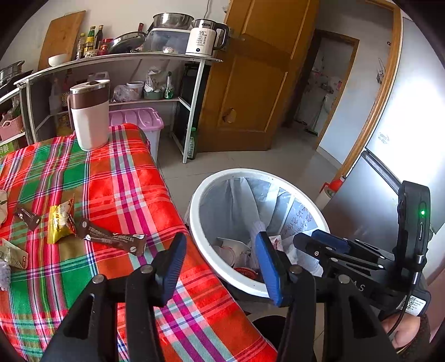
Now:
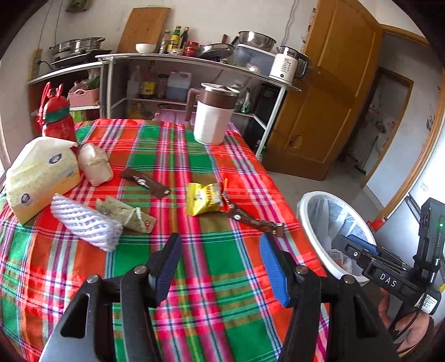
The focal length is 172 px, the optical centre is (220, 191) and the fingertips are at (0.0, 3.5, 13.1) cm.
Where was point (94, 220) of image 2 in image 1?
out of view
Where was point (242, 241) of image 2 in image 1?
[96, 267]
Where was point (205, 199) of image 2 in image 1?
[55, 224]
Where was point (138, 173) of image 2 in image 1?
[21, 207]
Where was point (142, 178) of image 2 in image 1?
[21, 212]
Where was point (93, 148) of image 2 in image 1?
out of view
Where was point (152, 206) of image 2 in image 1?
[28, 239]
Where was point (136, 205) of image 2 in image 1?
[18, 242]
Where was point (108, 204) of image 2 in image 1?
[1, 247]
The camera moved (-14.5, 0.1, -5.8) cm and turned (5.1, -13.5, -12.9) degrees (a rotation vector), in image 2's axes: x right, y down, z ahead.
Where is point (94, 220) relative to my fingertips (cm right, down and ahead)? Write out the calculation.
Match in image 1: out of view, so can't triangulate
Depth by eye ≈ 14.3 cm
Right of the camera ≈ -13.2 cm
Down from the camera ≈ 3.1 cm
From the fingertips = (right, down, depth) − fingertips = (-13.2, 3.1, 14.3) − (0.0, 3.5, 13.1) = (-13.2, -0.4, 1.2) cm
Would closing now pinch that exact spot? no
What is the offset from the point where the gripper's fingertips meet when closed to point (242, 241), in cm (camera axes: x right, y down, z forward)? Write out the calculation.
Match in image 1: (96, 267)
Lens distortion: too large to triangulate
Depth by eye ≈ 21.6 cm
Right of the camera ≈ 3.0 cm
Down from the camera ≈ 6.6 cm
From the fingertips = (right, down, depth) − fingertips = (3.0, 6.6, 21.6) − (0.0, 3.5, 13.1) = (3.0, 3.1, 8.5) cm
Would closing now pinch that exact spot? no
